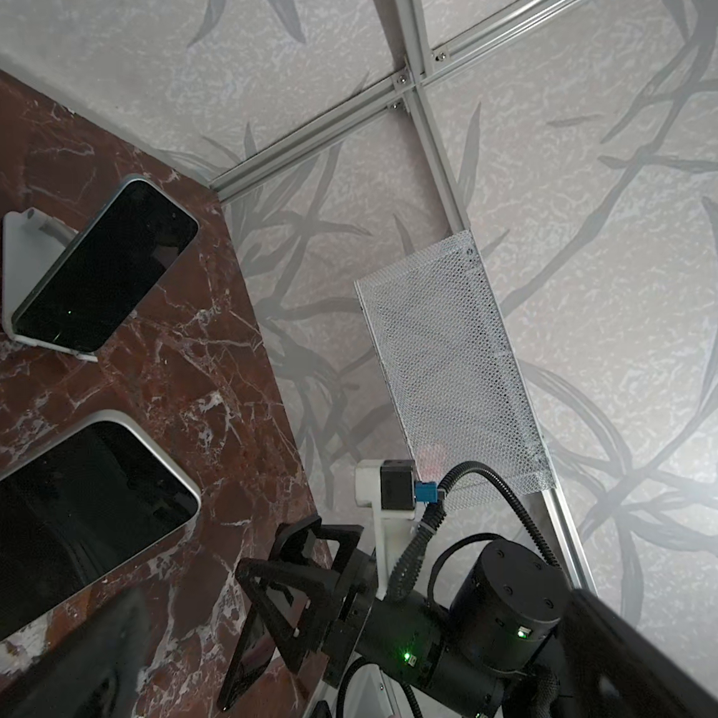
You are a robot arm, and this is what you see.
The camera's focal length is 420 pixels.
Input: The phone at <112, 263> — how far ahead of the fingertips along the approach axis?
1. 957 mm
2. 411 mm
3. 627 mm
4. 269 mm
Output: 4
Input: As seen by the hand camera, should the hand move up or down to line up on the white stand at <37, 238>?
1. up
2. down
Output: 1
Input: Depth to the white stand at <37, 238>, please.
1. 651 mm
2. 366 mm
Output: 2
